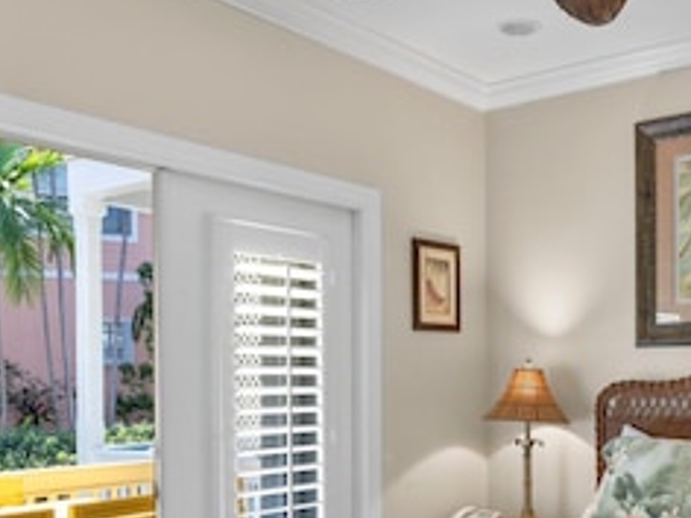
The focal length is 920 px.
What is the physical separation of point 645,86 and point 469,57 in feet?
2.73

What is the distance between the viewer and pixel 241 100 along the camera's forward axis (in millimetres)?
3781

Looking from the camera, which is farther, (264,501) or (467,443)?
(467,443)

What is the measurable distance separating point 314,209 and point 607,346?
1483mm

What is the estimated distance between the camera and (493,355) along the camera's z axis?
4696 millimetres

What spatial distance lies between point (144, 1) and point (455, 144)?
1.73 metres

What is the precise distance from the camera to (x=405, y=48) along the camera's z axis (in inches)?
171

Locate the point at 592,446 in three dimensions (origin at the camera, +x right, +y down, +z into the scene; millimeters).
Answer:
(1173, 885, 4177)

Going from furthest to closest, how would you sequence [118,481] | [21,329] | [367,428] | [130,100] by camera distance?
1. [21,329]
2. [118,481]
3. [367,428]
4. [130,100]

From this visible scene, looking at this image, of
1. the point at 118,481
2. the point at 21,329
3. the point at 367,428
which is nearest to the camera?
the point at 367,428

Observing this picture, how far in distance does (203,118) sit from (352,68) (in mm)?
860

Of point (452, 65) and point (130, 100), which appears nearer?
point (130, 100)

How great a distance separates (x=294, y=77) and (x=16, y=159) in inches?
96.0

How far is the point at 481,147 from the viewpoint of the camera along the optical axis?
4.86 m

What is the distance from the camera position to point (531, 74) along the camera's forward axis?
460cm

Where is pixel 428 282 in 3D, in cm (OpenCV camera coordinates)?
(41, 12, 444)

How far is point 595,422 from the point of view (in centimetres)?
414

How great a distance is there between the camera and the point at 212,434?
11.6 feet

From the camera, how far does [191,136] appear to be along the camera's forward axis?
3590 millimetres

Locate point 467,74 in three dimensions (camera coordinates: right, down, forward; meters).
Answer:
(0.62, -0.90, 4.66)

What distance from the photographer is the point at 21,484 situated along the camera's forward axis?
5.32 meters

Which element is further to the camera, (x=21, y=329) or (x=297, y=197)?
(x=21, y=329)

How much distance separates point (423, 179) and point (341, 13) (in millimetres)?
875
